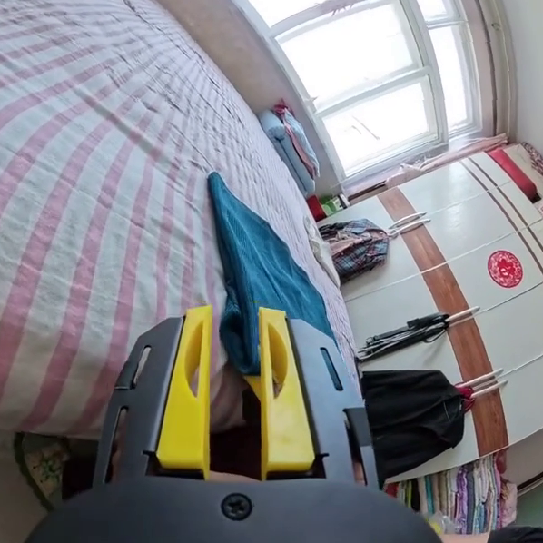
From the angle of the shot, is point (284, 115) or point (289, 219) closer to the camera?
point (289, 219)

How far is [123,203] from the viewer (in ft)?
0.918

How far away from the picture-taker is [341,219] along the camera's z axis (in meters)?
3.701

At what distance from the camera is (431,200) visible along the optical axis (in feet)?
10.452

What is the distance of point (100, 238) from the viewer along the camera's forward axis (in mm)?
228

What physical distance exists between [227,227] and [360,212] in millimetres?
3511

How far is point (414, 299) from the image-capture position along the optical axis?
2.707m

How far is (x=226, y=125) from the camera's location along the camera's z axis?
42.54 inches

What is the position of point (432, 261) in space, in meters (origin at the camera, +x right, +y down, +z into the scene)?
(1.938, -0.167, 2.798)

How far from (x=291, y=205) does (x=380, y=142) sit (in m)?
3.194

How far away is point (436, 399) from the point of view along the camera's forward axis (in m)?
1.962

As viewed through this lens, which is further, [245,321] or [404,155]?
[404,155]

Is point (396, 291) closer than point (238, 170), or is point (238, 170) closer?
point (238, 170)

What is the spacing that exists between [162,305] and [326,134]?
3.696m

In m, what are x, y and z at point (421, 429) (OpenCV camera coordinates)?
(1.448, 1.352, 1.859)

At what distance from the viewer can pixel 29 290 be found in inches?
5.52

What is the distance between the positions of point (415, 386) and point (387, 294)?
1.106 metres

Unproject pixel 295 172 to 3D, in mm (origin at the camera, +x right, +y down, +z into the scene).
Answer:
(275, -1052, 2676)

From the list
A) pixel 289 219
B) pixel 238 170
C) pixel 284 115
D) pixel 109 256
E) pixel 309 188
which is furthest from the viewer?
pixel 309 188

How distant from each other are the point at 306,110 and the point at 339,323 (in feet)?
8.815

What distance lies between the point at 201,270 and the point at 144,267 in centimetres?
11.7

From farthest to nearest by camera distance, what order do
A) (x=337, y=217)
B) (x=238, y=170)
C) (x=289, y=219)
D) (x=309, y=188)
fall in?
(x=337, y=217) > (x=309, y=188) > (x=289, y=219) > (x=238, y=170)

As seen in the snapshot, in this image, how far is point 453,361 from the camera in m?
2.181
